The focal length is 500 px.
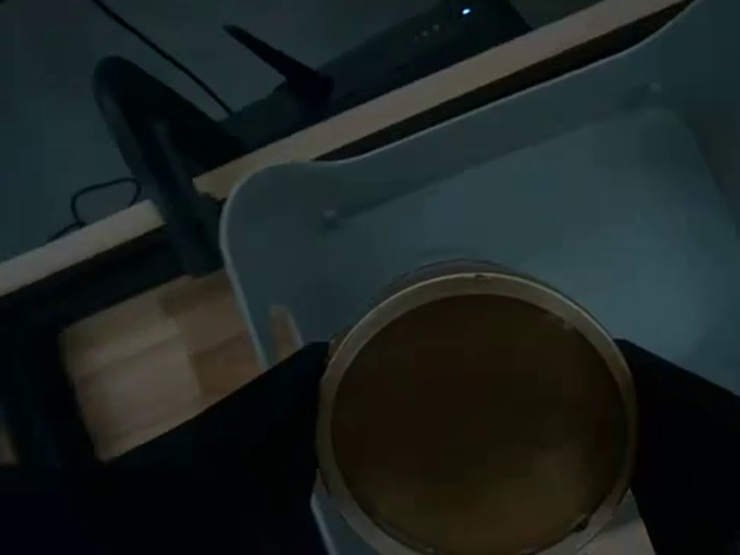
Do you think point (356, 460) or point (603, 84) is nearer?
point (356, 460)

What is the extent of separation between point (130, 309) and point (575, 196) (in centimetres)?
21.5

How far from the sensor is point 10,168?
1209mm

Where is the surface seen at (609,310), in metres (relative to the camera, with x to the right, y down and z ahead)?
(0.105, 0.015, 0.209)

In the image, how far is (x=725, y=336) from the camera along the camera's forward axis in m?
0.200

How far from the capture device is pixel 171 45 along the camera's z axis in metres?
1.182

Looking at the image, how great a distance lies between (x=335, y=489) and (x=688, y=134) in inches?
8.31

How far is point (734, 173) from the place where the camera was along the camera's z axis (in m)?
0.190

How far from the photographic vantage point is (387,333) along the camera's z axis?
0.290 ft

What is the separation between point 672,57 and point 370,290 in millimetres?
149

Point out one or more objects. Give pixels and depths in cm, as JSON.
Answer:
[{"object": "tan-capped jar", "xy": [478, 409], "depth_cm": 8.8}, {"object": "cap", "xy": [346, 461], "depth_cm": 9.1}]

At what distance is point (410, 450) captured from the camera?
0.090m

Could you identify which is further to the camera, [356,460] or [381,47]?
[381,47]

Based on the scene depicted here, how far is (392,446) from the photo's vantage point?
0.090 metres

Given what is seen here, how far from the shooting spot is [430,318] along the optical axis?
0.286 ft

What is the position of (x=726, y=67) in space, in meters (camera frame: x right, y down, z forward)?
(0.124, -0.073, 0.161)

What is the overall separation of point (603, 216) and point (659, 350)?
0.063m

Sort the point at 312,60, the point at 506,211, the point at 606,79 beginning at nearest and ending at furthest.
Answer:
the point at 606,79 → the point at 506,211 → the point at 312,60
